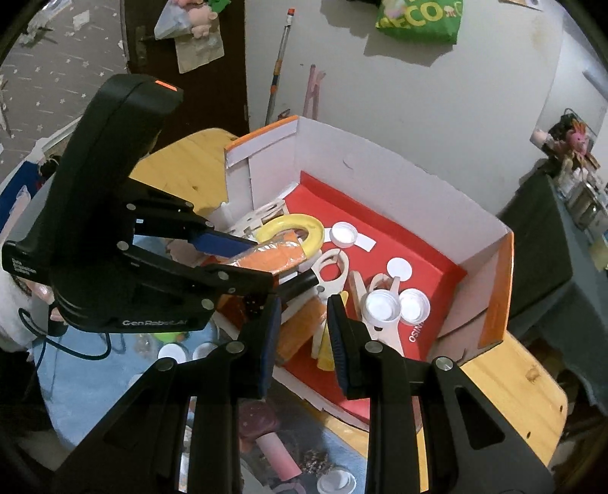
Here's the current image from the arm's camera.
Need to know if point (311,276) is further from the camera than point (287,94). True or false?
False.

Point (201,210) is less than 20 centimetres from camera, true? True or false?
False.

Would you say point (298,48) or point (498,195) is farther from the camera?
Point (298,48).

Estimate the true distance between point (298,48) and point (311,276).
136.5 centimetres.

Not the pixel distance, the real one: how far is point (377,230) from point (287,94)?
133.6 centimetres.

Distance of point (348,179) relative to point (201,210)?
20.4 centimetres.

